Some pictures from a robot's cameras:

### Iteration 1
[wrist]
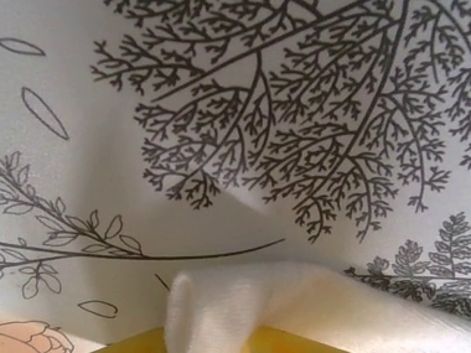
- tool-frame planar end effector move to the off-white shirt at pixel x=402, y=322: 3.5 centimetres to the right, 0.7 centimetres up

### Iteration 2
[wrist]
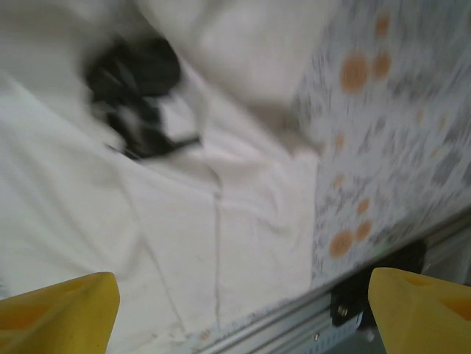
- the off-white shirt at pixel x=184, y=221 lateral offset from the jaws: 4.8 centimetres to the left
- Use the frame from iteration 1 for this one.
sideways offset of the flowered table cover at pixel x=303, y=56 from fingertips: 1.1 centimetres to the right
